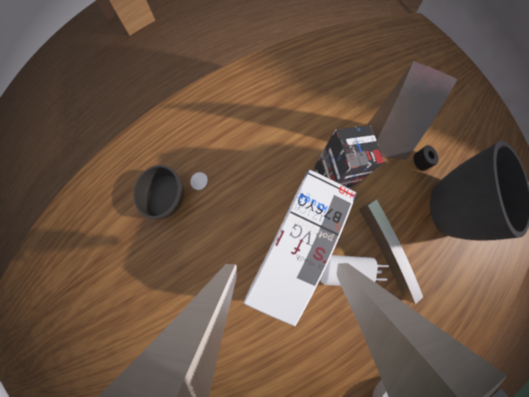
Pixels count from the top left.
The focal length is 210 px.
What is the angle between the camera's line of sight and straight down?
~12 deg
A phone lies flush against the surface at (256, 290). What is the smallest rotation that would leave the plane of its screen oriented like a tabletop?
~1 deg
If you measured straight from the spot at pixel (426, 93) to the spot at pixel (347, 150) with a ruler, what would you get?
~10.7 centimeters
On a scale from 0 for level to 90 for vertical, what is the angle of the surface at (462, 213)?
~86 deg
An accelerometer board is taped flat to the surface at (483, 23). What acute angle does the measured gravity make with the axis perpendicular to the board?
~90 deg
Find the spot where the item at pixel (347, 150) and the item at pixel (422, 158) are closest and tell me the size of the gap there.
~10.0 centimeters
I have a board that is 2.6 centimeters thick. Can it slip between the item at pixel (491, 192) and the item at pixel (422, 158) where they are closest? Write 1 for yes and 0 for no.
0
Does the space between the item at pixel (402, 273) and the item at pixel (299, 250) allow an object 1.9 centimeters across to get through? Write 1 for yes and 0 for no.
1
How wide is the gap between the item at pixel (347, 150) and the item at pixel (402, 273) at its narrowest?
~2.3 centimeters
